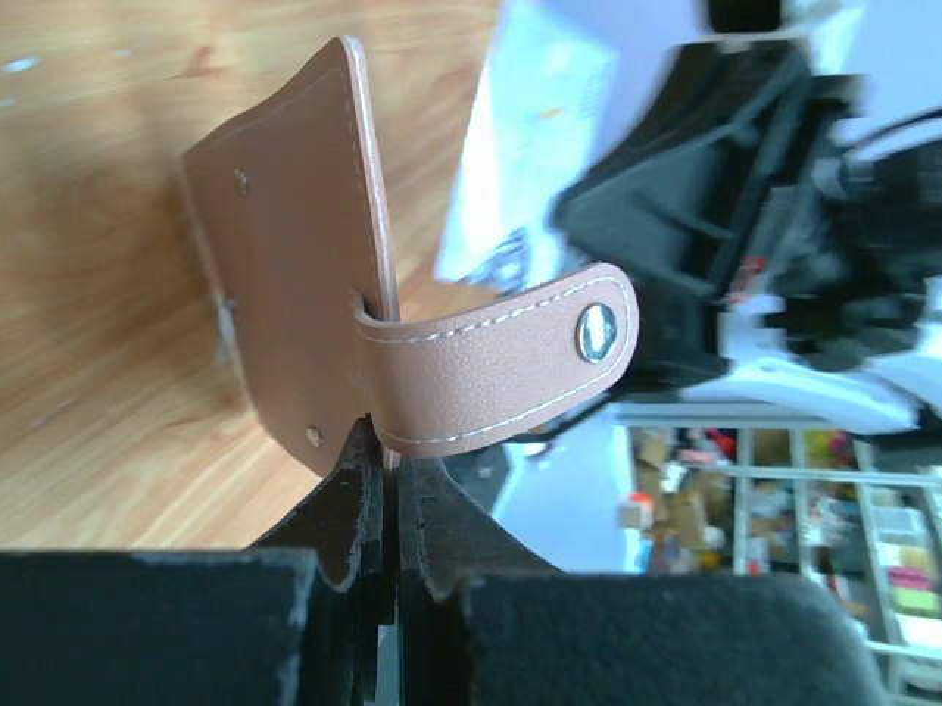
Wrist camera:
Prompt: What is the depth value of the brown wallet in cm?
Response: 9.3 cm

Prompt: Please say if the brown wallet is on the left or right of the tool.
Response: right

